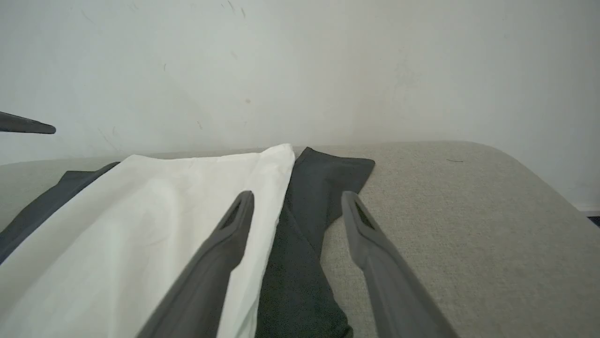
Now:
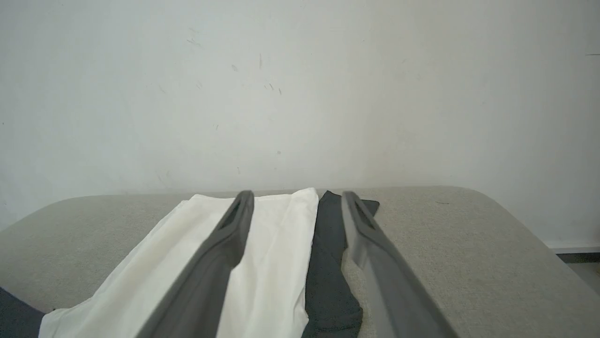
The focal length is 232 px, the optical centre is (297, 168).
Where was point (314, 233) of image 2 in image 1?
[284, 204]
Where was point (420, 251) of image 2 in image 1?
[433, 227]
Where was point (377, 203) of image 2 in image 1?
[371, 161]
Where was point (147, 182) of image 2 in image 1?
[91, 142]
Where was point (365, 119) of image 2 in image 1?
[358, 53]
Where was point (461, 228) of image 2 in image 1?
[484, 193]
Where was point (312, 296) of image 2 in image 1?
[273, 308]
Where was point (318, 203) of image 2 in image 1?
[293, 164]
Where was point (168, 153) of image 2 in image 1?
[109, 104]
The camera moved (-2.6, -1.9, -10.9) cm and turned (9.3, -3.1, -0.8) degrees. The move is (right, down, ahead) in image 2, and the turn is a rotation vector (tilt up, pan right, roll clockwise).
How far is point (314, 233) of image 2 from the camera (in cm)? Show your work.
Match in image 1: (284, 204)
Lens distortion: small
With the camera's turn undone = (284, 204) rotated by (-9.3, 3.1, 0.8) degrees = (296, 244)
Disparity in x = 296 - 314 = -18 px
Pixels from centre = 296 - 297 = -1 px
Depth = (focal length · move right - pixels from centre · move ahead) / disparity = (232 · (-2.6) - (-1) · (-10.9)) / (-18) = (-603.2 - 10.9) / (-18) = -614.1 / (-18) = 34.1 cm
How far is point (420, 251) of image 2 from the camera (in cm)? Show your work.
Match in image 1: (433, 227)
Lens distortion: small
With the camera's turn undone = (433, 227) rotated by (-9.3, 3.1, 0.8) degrees = (458, 274)
Disparity in x = 458 - 420 = 38 px
Pixels from centre = 458 - 297 = 161 px
Depth = (focal length · move right - pixels from centre · move ahead) / disparity = (232 · (-2.6) - 161 · (-10.9)) / 38 = (-603.2 - (-1754.9)) / 38 = 1151.7 / 38 = 30.3 cm
